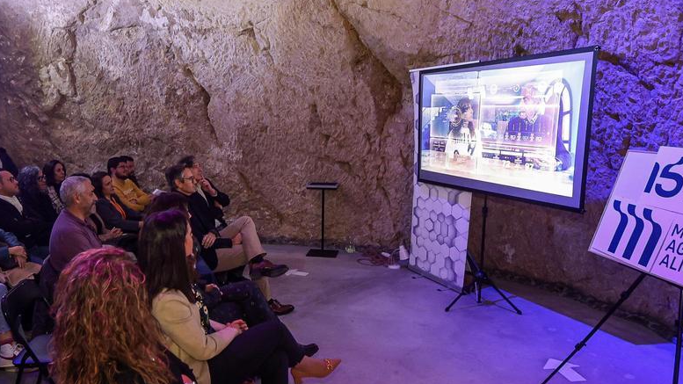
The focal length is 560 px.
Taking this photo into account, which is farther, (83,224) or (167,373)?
(83,224)

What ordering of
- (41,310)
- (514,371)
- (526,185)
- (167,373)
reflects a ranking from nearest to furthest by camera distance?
(167,373) → (41,310) → (514,371) → (526,185)

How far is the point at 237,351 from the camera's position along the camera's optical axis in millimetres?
2662

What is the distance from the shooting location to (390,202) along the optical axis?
267 inches

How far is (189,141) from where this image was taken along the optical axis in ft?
24.2

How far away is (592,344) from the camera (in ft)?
14.0

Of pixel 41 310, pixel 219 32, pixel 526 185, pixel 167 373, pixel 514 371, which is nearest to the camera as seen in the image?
pixel 167 373

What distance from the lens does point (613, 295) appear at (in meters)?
4.91

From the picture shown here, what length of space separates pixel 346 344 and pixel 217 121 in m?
3.99

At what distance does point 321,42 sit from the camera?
6584 mm

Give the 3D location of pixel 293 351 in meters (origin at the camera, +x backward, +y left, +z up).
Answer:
(-3.00, 0.27, -0.87)

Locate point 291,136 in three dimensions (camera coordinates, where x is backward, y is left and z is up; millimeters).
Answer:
(-7007, 641, 687)

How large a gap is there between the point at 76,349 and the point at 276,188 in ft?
18.5

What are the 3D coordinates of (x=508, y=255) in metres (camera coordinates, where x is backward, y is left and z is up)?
(-5.81, -1.65, -0.64)

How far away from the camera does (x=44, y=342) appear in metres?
2.96

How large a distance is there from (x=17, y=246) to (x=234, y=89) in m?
3.36

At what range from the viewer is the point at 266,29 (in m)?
6.67

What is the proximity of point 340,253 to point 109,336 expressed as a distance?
17.3 ft

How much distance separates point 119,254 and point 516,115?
139 inches

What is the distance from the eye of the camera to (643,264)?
320 cm

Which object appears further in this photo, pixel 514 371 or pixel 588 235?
pixel 588 235

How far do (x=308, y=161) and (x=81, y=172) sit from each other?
3.21 metres
